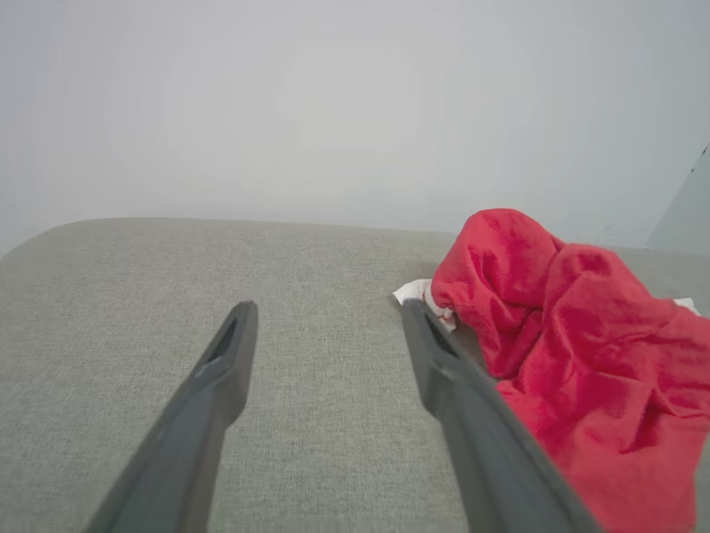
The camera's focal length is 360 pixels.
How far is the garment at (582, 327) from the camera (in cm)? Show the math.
Actual span ~ 19.5 cm
Endpoints: (492, 210), (694, 471)
Span in pixels = sqrt((694 - 492)**2 + (471 - 210)**2) = 330 px
Distance from the camera = focal length * actual span / span in pixels = 360 * 19.5 / 330 = 21.3 cm
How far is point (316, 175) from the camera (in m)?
0.545
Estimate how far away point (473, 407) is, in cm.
7.1
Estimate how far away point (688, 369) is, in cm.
20.3
